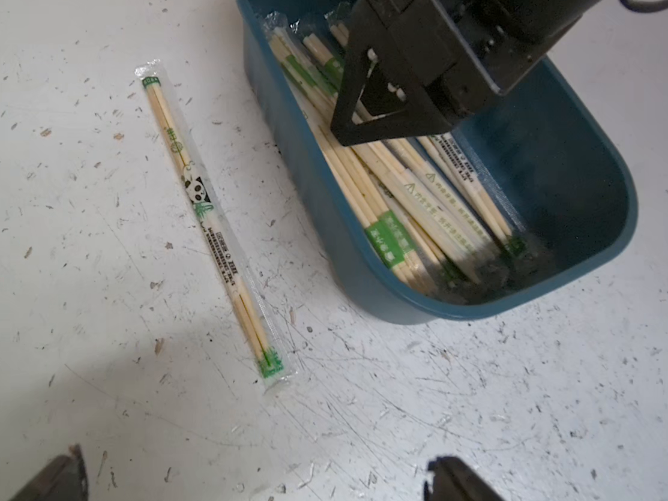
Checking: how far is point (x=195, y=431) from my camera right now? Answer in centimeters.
19.5cm.
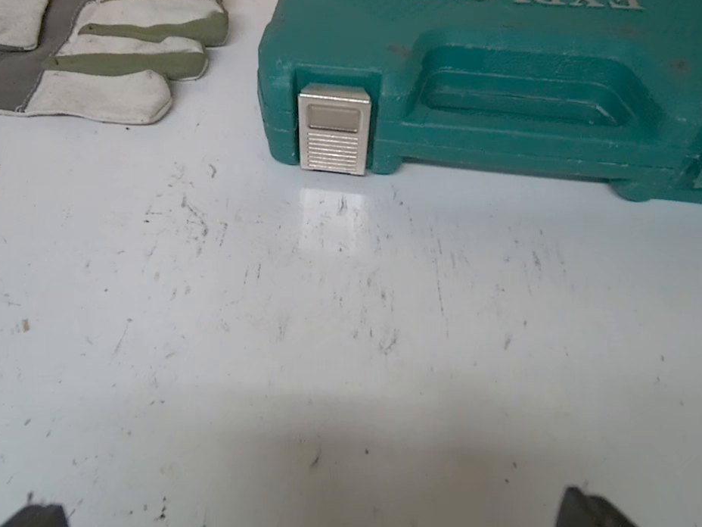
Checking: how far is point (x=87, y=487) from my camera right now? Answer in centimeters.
15.9cm.
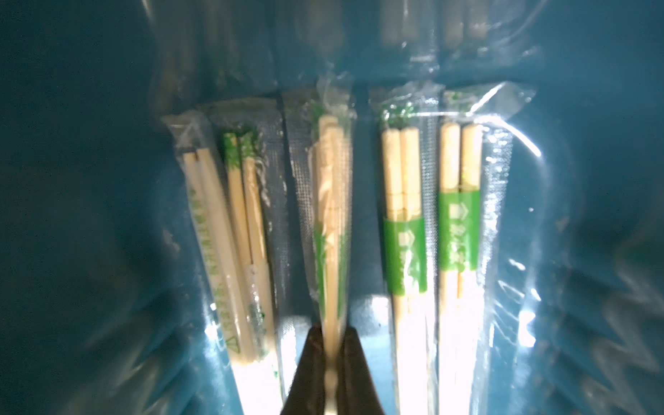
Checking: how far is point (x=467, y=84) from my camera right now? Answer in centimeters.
6.6cm.
